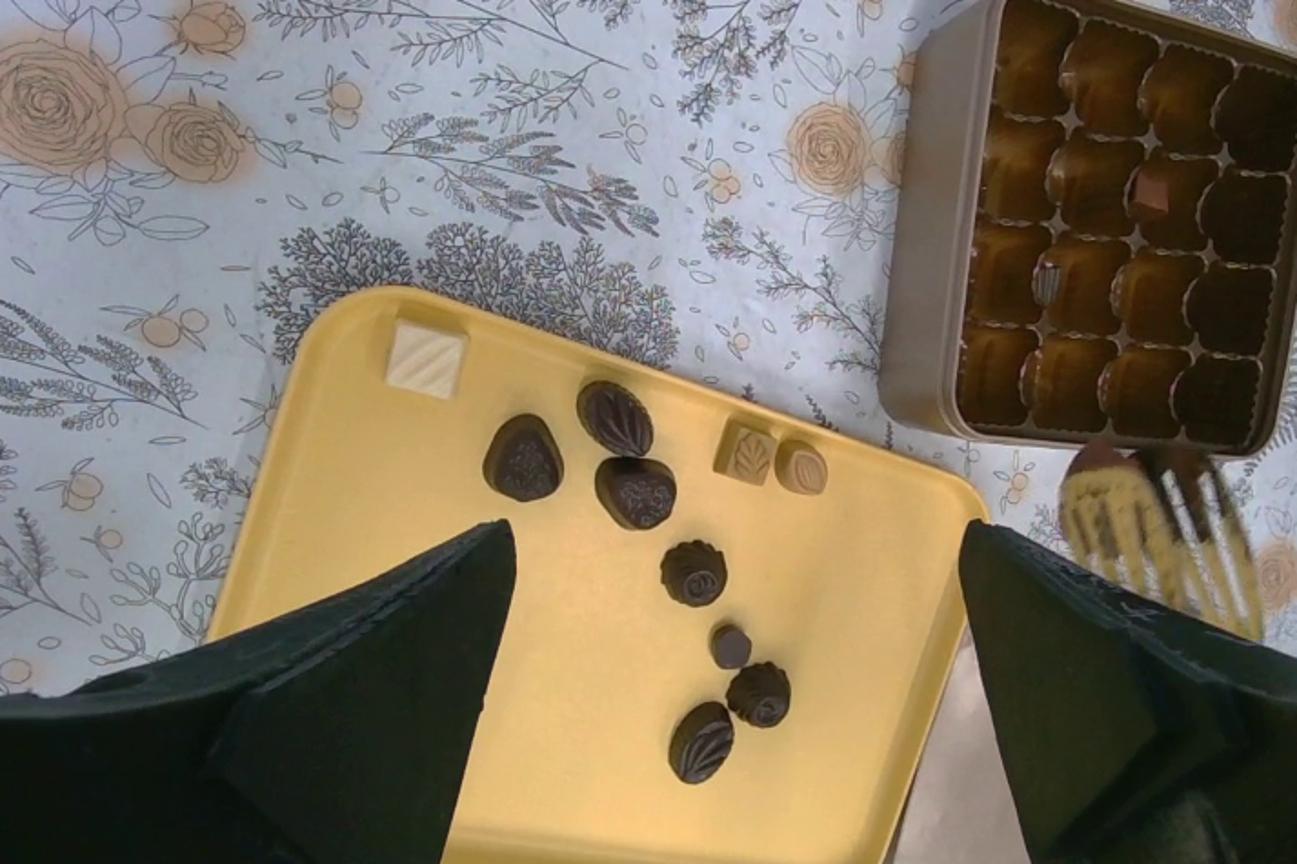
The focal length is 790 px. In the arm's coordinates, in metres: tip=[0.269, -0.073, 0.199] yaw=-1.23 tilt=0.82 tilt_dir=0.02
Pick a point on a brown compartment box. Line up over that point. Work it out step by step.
Brown compartment box: at (1165, 117)
Spot straight below the gripper: (604, 448)
Offset right in the image ≈ 0.246 m
Offset up in the image ≈ 0.145 m
Image right, in the arm's axes = (cos(yaw), sin(yaw)) = (cos(-1.23), sin(-1.23)) = (0.334, -0.942)
Image up, in the arm's axes = (-sin(yaw), cos(yaw)) = (0.942, 0.334)
Move = offset right · image right + offset up · image up = 0.246 · (0.334, -0.942) + 0.145 · (0.942, 0.334) = (0.219, -0.183) m
Target = tip + move = (0.269, -0.073) + (0.219, -0.183) = (0.488, -0.256) m
Distance to move = √(0.219² + (-0.183)²) = 0.285 m
Lined up already (within 0.02 m)? 0.285 ≥ 0.02, so no
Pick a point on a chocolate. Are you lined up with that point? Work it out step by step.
Chocolate: at (633, 481)
Spot straight below the gripper: (604, 448)
Offset right in the image ≈ 0.011 m
Offset up in the image ≈ -0.013 m
Image right, in the arm's axes = (cos(yaw), sin(yaw)) = (cos(-1.23), sin(-1.23)) = (0.334, -0.942)
Image up, in the arm's axes = (-sin(yaw), cos(yaw)) = (0.942, 0.334)
Move = offset right · image right + offset up · image up = 0.011 · (0.334, -0.942) + (-0.013) · (0.942, 0.334) = (-0.009, -0.015) m
Target = tip + move = (0.269, -0.073) + (-0.009, -0.015) = (0.260, -0.088) m
Distance to move = √((-0.009)² + (-0.015)²) = 0.017 m
Lined up (within 0.02 m)? 0.017 < 0.02, so yes
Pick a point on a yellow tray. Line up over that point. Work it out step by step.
Yellow tray: at (843, 601)
Spot straight below the gripper: (604, 448)
Offset right in the image ≈ 0.113 m
Offset up in the image ≈ -0.077 m
Image right, in the arm's axes = (cos(yaw), sin(yaw)) = (cos(-1.23), sin(-1.23)) = (0.334, -0.942)
Image up, in the arm's axes = (-sin(yaw), cos(yaw)) = (0.942, 0.334)
Move = offset right · image right + offset up · image up = 0.113 · (0.334, -0.942) + (-0.077) · (0.942, 0.334) = (-0.035, -0.132) m
Target = tip + move = (0.269, -0.073) + (-0.035, -0.132) = (0.234, -0.205) m
Distance to move = √((-0.035)² + (-0.132)²) = 0.137 m
Lined up already (within 0.02 m)? 0.137 ≥ 0.02, so no
